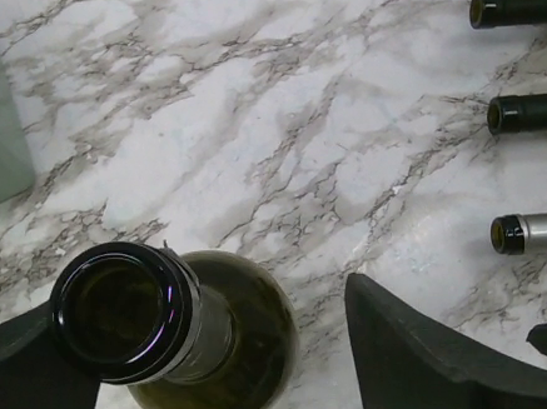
How far back from the lens is the black cap seen at 507,235 (inches)? Digits only.
=> 13
How far is the bare marble seen at 263,88 away from the black cap seen at 507,235 (inches)? Digits only.
=> 9
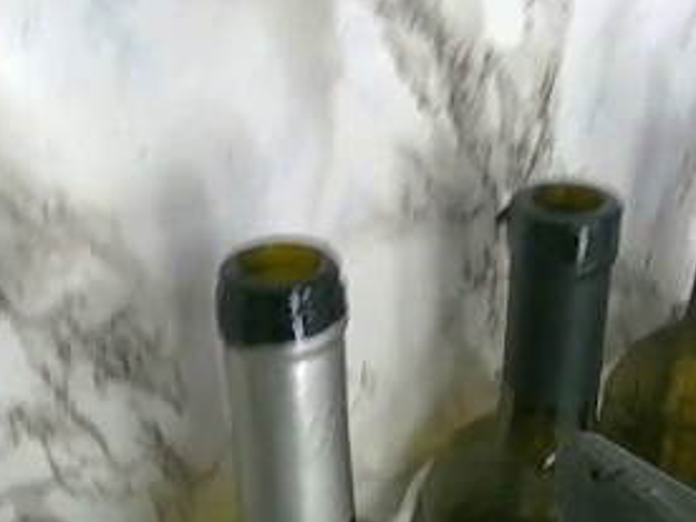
How far back from the lens is the dark green wine bottle seen at 490,520 (inches)? Digits only.
=> 12
How far is the black cap seen at 278,288 away from the dark green wine bottle seen at 490,520 (inches)? Digits only.
=> 5
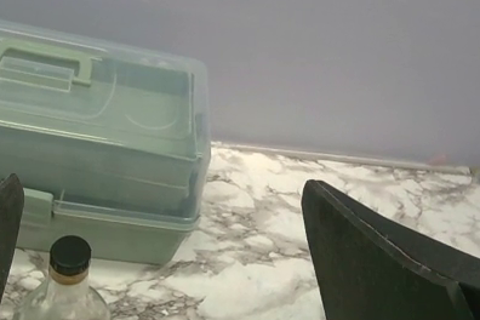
How far back from the lens is the black cap seen at 70,251 (inches)? Digits only.
=> 13
